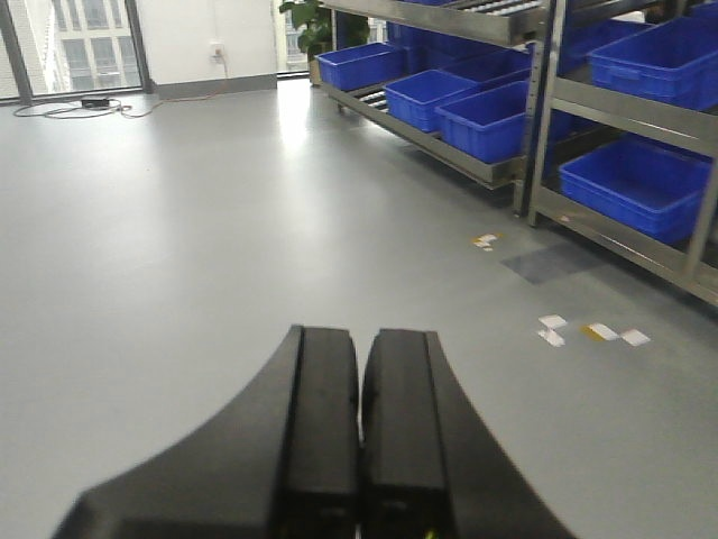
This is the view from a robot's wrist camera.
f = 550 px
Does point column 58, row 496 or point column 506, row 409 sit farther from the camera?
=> point column 506, row 409
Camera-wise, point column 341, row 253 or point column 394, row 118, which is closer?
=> point column 341, row 253
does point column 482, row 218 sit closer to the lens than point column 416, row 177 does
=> yes
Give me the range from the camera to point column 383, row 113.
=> 311 cm
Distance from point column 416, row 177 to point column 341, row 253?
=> 77 cm
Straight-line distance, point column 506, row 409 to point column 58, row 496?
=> 101 cm
